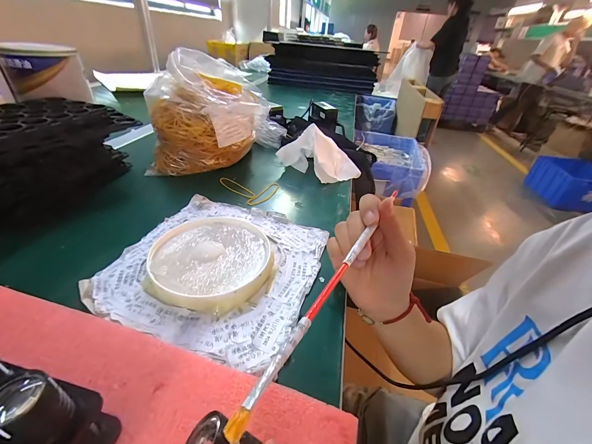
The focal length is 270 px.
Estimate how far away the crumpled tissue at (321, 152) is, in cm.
47.8
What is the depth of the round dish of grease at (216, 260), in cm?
28.0
